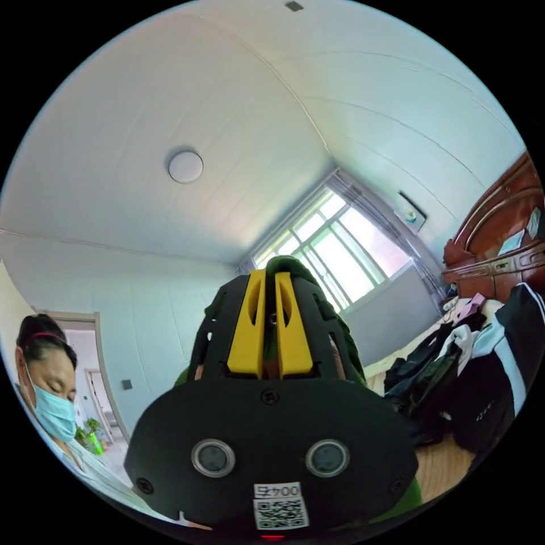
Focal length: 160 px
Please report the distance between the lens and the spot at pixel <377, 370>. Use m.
Roughly 1.299 metres

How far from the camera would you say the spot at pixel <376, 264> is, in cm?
Roughly 235.0 centimetres

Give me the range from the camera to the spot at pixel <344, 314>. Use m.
Roughly 2.526 metres

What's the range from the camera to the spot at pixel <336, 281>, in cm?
Roughly 280.4 centimetres

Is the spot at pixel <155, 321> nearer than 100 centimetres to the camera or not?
No

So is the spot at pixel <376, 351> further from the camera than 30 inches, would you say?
Yes

